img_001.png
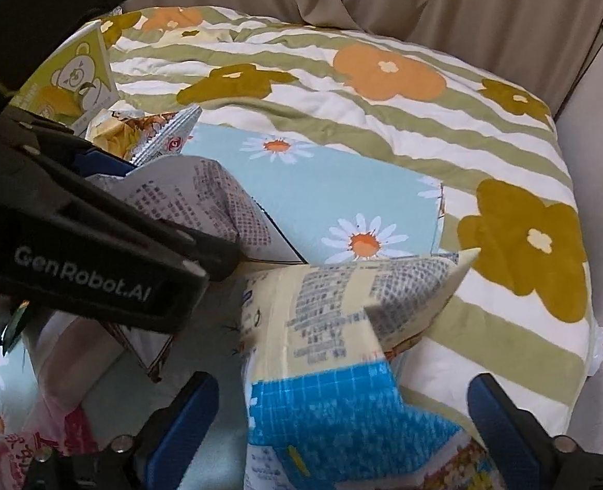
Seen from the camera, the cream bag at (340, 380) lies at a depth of 7.4 cm.
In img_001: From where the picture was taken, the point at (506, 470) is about 5.9 cm away.
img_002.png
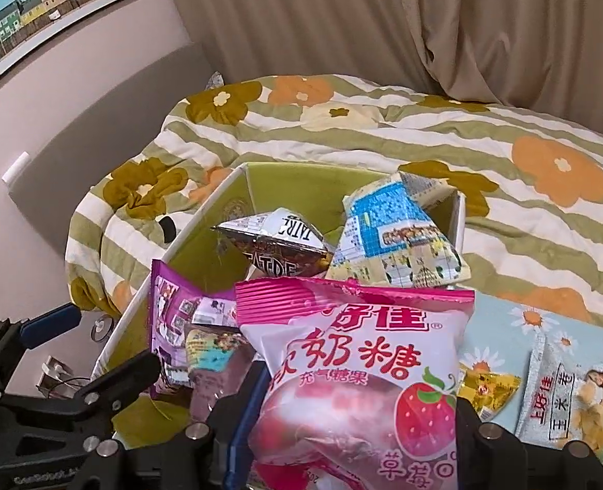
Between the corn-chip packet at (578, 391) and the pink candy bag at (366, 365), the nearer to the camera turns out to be the pink candy bag.
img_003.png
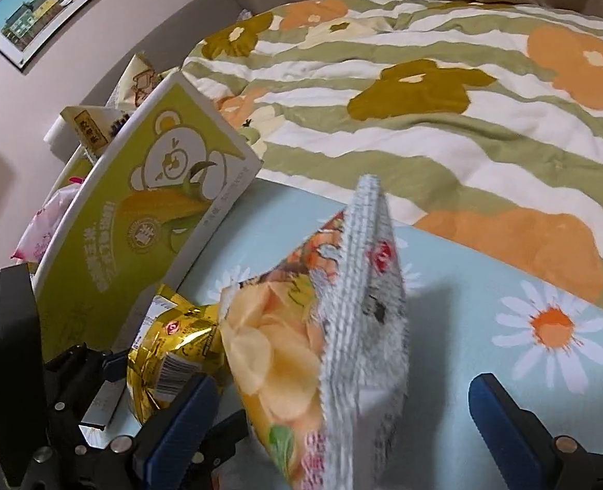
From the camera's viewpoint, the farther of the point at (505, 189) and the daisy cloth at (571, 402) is the point at (505, 189).
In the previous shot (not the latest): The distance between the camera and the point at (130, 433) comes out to 21.9 cm.
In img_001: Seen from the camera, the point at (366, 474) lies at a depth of 7.0 cm.
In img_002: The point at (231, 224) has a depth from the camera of 32.9 cm.
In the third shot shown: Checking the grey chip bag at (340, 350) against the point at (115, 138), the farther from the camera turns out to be the point at (115, 138).
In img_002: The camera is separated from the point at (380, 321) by 10.4 cm.
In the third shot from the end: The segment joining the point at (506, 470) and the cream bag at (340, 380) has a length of 5.8 cm.
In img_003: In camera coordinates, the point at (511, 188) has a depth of 35.0 cm.
